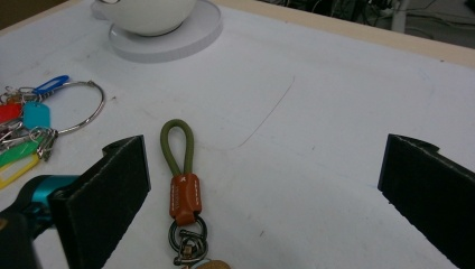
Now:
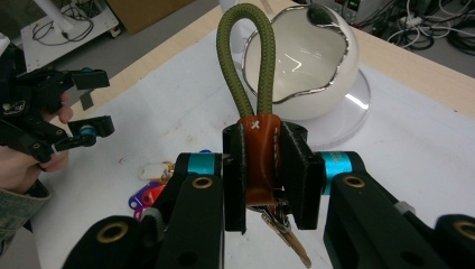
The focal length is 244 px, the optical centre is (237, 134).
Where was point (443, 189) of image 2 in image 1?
[277, 64]
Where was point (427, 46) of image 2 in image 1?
hidden
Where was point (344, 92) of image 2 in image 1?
out of view
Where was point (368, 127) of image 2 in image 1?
[221, 39]
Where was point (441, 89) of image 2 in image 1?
[279, 14]
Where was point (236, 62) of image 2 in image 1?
[104, 11]
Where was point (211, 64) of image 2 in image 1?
[81, 20]
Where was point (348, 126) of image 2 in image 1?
[201, 35]
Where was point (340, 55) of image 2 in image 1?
out of view
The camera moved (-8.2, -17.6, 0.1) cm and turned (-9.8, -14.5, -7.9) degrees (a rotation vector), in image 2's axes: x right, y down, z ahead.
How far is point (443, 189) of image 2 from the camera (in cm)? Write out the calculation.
Match in image 1: (277, 64)
Lens distortion: small
With the camera's turn undone = (277, 64) rotated by (9.8, 14.5, 7.9) degrees = (364, 19)
Shift in y = 19 - 189 = -170 px
Pixels from centre = 19 - 134 = -115 px
Depth = (focal length × move down - pixels from centre × move ahead) / shift = (244 × (-17.6) - (-115) × 0.1) / (-170) = (-4294.4 - (-11.5)) / (-170) = -4282.9 / (-170) = 25.2 cm
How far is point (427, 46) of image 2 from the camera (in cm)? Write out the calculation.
Match in image 1: hidden, so can't triangulate
Depth by eye ≈ 113.2 cm
